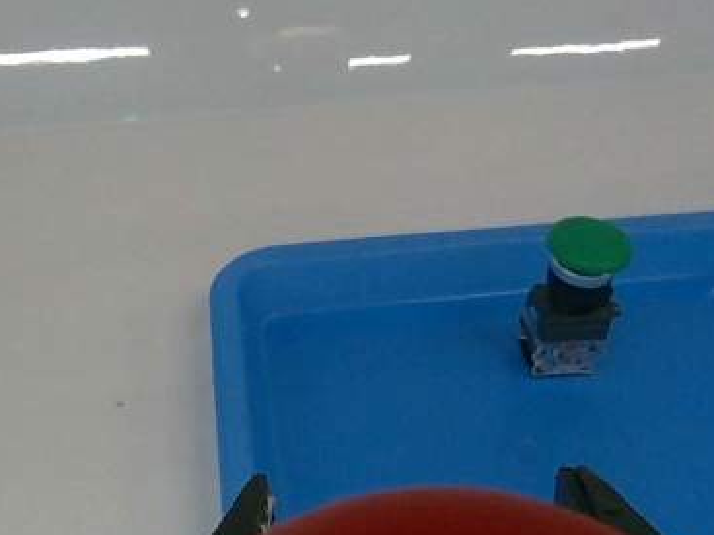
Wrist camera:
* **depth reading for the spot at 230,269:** 40.1 centimetres
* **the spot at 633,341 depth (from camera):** 41.2 centimetres
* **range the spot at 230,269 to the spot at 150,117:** 24.5 centimetres
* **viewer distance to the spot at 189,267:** 45.4 centimetres
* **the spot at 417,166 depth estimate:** 55.2 centimetres
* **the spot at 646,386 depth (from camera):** 38.8 centimetres
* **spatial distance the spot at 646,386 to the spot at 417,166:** 23.3 centimetres
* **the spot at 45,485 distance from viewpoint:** 33.4 centimetres
